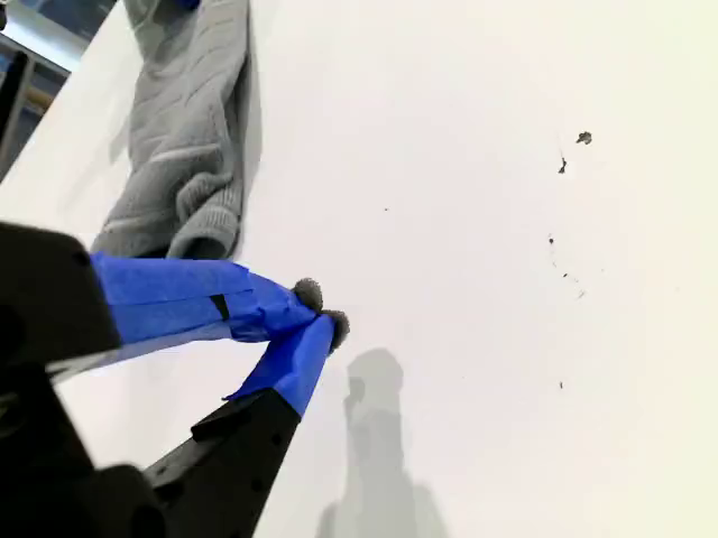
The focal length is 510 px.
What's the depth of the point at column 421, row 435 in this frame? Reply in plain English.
The z-distance from the camera to the point at column 421, row 435 is 12.8 cm.

